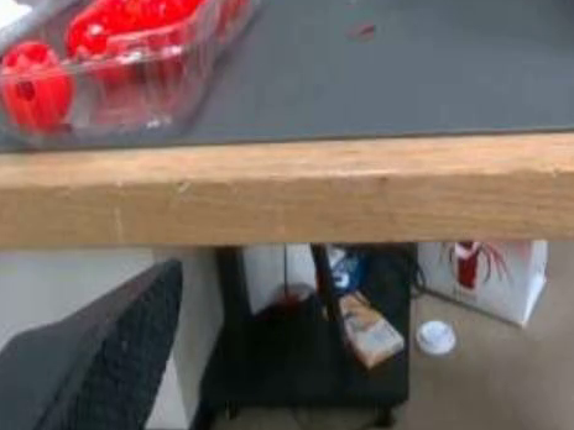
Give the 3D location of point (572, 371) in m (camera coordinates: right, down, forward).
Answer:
(0.626, 0.257, 1.222)

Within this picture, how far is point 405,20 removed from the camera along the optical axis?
362 mm

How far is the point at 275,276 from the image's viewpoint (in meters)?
1.42

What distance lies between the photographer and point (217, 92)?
30.0cm

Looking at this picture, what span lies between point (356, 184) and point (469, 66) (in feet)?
0.34

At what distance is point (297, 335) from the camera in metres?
1.33

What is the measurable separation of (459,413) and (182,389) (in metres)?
0.56

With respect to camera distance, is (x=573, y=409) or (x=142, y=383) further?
(x=573, y=409)

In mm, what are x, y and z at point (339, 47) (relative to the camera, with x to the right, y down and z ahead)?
(31, -70, 337)

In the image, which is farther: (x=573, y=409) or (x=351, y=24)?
(x=573, y=409)

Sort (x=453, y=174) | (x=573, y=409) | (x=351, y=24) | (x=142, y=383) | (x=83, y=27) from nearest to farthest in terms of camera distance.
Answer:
1. (x=142, y=383)
2. (x=453, y=174)
3. (x=83, y=27)
4. (x=351, y=24)
5. (x=573, y=409)

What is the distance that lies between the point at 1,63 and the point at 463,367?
1.17 m

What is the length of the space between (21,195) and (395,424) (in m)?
1.04

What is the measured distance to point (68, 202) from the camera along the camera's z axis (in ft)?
0.82

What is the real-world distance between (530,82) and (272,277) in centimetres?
117.3

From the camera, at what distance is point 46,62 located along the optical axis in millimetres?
251

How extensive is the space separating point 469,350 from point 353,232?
3.875 ft

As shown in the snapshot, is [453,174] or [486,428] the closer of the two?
[453,174]

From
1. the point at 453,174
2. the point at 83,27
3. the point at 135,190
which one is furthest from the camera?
the point at 83,27

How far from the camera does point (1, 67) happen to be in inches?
10.38

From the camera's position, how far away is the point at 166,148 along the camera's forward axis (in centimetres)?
26.0

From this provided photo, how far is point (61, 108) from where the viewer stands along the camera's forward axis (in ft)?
0.85

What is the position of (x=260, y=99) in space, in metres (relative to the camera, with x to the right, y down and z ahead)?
(-0.010, -0.040, 0.285)
